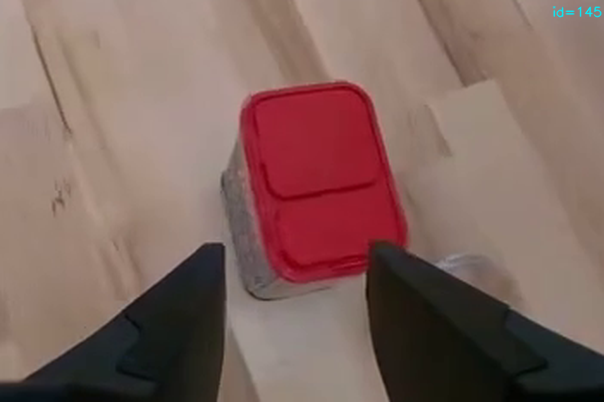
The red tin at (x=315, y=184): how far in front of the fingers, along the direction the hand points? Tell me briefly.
Roughly 0.074 m.
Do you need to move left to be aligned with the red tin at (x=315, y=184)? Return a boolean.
False
